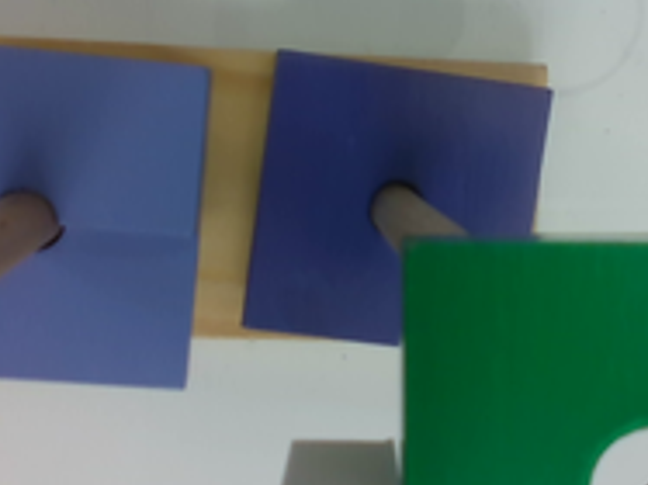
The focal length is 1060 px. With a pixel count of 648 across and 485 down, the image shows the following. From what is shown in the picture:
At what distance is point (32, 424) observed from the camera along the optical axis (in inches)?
13.38

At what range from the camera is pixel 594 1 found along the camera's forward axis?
1.083 ft

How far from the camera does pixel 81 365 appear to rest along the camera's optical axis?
10.15 inches

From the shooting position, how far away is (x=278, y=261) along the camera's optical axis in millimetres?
299

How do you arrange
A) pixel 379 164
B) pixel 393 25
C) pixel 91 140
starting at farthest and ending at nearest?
pixel 393 25, pixel 379 164, pixel 91 140

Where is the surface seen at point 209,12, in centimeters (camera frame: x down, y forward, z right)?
(-7.1, 32.5, -3.5)

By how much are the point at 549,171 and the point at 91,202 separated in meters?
0.156

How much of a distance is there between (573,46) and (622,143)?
0.115 feet

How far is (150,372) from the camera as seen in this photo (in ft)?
0.852

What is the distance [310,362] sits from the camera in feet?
1.119

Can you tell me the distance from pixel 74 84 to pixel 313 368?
0.137 metres

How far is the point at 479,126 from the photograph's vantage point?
29.6 centimetres

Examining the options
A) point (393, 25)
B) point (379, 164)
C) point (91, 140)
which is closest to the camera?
point (91, 140)

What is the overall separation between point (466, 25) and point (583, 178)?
62 mm

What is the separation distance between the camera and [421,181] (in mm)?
297

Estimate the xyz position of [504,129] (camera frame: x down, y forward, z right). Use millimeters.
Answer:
(-32, 297, 51)

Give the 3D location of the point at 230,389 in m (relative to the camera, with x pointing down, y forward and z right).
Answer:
(0.047, 0.341, -0.029)

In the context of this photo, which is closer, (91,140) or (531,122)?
(91,140)

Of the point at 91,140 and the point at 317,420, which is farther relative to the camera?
the point at 317,420

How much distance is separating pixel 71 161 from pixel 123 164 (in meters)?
0.011

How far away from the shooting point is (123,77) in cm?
24.0

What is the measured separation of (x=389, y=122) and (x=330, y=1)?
0.055 metres

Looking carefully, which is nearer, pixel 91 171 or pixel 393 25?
pixel 91 171
